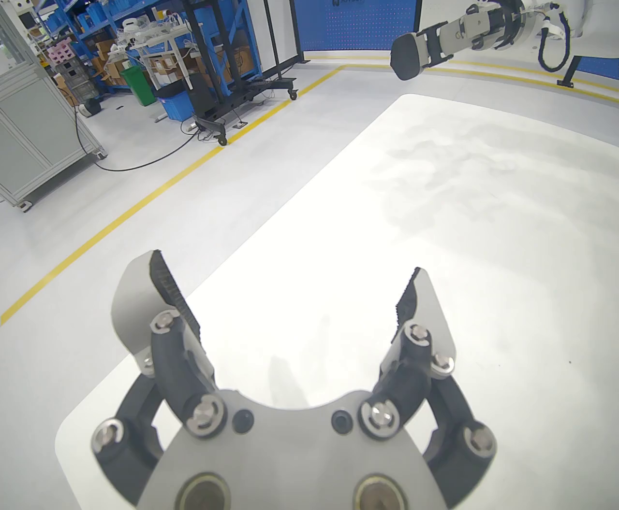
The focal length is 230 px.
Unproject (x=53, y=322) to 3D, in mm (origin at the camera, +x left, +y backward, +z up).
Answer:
(1242, -1103, -326)

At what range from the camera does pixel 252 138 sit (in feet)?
6.489

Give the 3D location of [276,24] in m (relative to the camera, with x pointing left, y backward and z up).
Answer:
(0.235, -2.604, 2.803)

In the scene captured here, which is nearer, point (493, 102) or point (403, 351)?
point (403, 351)

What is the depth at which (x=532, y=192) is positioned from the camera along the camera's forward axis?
0.366m

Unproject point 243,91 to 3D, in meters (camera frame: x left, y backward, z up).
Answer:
(0.530, -2.275, 1.697)

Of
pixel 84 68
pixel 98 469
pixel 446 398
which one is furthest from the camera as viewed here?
pixel 84 68

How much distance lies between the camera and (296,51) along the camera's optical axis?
3.013m

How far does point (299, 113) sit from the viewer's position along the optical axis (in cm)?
213.6

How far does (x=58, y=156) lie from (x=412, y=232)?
123.37 inches

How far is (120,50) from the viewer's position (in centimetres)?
199.9

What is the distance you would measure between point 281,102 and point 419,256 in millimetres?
2629

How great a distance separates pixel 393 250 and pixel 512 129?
1.523 ft

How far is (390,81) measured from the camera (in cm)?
231.7

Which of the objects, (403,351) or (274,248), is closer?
(403,351)

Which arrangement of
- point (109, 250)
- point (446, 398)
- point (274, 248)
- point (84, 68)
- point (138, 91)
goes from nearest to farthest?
point (446, 398) → point (274, 248) → point (109, 250) → point (138, 91) → point (84, 68)

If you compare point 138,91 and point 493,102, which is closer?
point 493,102

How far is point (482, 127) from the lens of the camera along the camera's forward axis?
1.626ft

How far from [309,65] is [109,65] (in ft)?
11.014

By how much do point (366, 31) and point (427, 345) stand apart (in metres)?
3.642

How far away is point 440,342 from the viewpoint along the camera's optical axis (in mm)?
83

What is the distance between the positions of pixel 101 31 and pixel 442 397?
566.1cm

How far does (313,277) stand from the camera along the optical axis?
12.62 inches
